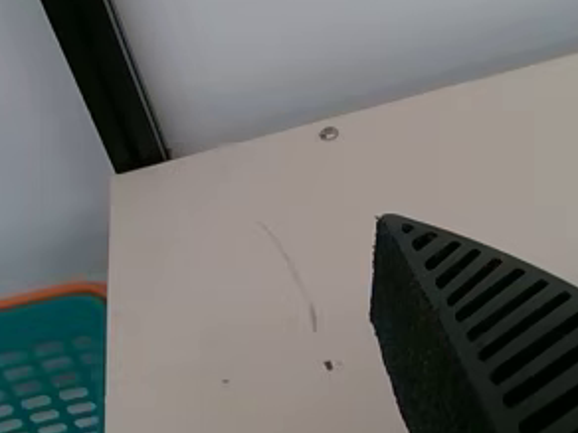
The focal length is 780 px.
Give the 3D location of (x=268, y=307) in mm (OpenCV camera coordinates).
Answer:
(-13, 55, 467)

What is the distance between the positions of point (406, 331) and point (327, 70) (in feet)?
1.702

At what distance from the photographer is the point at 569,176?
1.651 ft

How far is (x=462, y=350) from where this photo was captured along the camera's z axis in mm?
98

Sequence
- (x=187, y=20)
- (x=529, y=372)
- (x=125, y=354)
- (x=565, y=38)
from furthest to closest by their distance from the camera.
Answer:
1. (x=565, y=38)
2. (x=187, y=20)
3. (x=125, y=354)
4. (x=529, y=372)

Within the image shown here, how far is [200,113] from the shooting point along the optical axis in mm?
624

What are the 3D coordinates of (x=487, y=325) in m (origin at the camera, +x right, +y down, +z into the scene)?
(0.026, 0.014, 0.104)

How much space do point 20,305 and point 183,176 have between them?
15.7 cm

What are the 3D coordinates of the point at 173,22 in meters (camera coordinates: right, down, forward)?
(-0.087, -0.144, 0.571)

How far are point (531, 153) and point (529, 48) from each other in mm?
155

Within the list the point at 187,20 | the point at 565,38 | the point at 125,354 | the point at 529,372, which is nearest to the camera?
the point at 529,372

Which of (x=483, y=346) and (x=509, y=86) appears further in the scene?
(x=509, y=86)

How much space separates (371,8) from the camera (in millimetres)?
596

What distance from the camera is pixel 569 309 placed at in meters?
0.102

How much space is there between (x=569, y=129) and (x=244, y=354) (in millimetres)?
268

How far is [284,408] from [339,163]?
0.643ft

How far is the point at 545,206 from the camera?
489 millimetres

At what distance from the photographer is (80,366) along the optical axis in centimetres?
60.2

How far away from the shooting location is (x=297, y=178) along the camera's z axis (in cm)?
54.3

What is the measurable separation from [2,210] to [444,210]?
37.1 cm

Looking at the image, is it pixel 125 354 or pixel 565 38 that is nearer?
pixel 125 354

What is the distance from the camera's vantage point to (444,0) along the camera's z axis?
60.4cm

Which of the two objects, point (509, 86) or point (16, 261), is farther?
point (16, 261)
